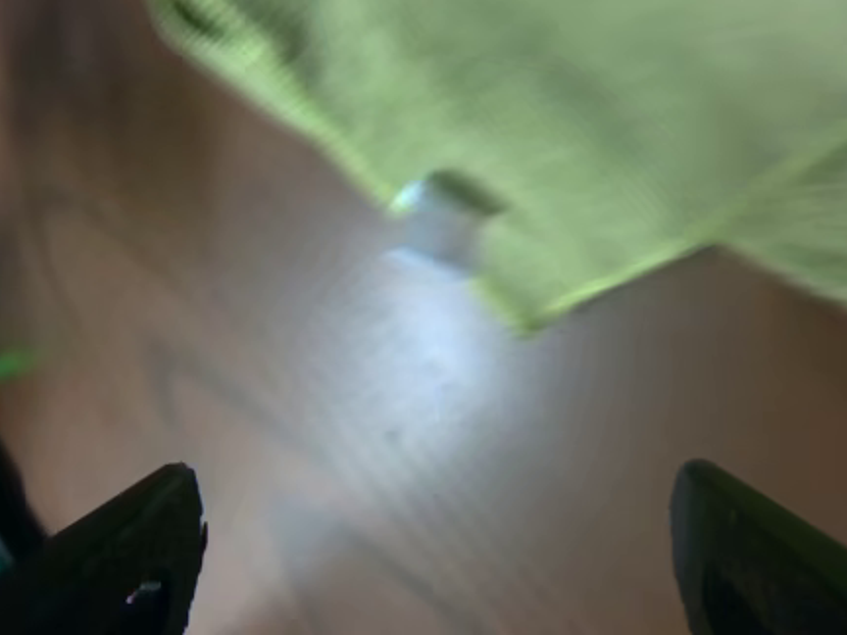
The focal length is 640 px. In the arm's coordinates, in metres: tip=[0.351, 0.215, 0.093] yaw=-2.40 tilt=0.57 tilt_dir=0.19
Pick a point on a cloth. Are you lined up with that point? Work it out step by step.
Cloth: pixel (657, 79)
Going straight down, the gripper lands at: (599, 355)
Gap right in the picture ≈ 0.014 m
Gap up in the picture ≈ 0.077 m
Picture right, in the arm's axes = (cos(yaw), sin(yaw)) = (cos(-2.40), sin(-2.40)) = (-0.737, -0.675)
Picture up, in the arm's axes = (-sin(yaw), cos(yaw)) = (0.675, -0.737)
Move = gap right × picture right + gap up × picture up = 0.014 × (-0.737, -0.675) + 0.077 × (0.675, -0.737) = (0.042, -0.066) m
Target = tip + move = (0.351, 0.215) + (0.042, -0.066) = (0.393, 0.149) m
Length of the move = √(0.042² + (-0.066)²) = 0.078 m
Lined up (within 0.02 m)? 0.078 ≥ 0.02, so no
